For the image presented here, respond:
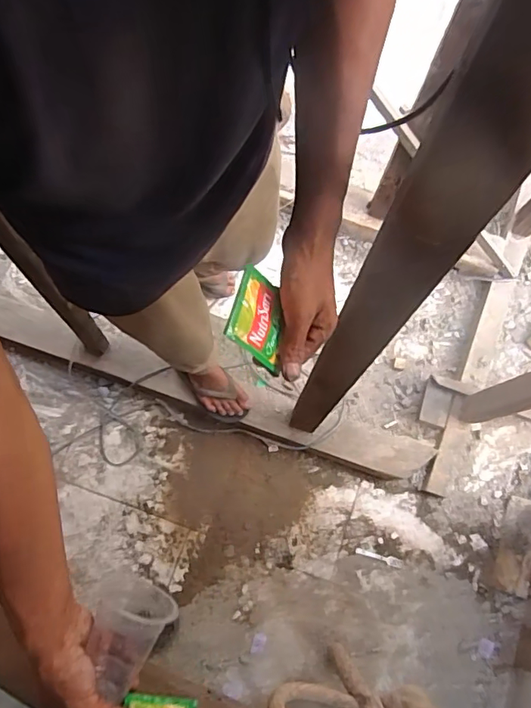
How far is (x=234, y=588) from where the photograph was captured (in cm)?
127.8

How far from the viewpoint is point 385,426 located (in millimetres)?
1394

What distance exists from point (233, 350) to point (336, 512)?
53.1cm

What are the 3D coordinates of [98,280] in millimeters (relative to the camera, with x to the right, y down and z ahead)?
(-194, -85, 572)

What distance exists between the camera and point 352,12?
0.382 meters

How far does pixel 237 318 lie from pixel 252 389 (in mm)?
906

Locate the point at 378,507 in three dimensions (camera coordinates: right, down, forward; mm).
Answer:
(307, 422, 1337)

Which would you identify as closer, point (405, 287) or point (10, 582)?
point (10, 582)

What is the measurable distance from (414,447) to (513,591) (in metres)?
0.455

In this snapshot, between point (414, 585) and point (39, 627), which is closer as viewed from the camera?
point (39, 627)

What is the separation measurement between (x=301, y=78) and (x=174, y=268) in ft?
0.854

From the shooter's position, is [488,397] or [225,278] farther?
[225,278]

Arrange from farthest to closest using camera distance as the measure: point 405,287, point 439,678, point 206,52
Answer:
point 439,678, point 405,287, point 206,52

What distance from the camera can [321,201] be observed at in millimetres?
430

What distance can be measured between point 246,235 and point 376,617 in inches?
40.49

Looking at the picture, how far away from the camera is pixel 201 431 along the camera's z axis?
4.503 ft

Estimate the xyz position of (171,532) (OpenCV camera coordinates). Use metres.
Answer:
(-0.254, 0.483, 1.304)

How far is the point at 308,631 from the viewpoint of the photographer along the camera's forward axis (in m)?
1.249

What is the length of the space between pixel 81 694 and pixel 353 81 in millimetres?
586

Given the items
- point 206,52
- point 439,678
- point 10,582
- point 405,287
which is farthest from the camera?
point 439,678

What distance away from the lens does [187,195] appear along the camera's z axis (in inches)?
17.12

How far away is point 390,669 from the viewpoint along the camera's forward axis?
1230 mm

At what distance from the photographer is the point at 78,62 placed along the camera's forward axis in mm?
228
